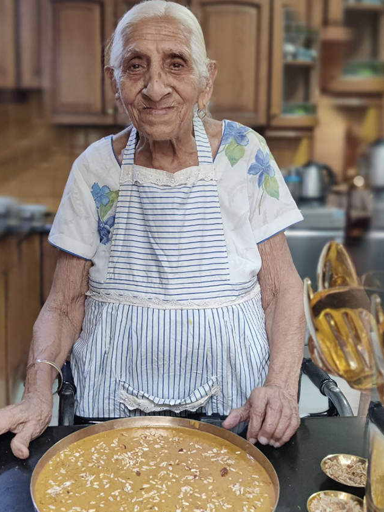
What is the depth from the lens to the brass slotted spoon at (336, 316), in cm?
58.0
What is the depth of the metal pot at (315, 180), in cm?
181.3
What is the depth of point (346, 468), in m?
0.766
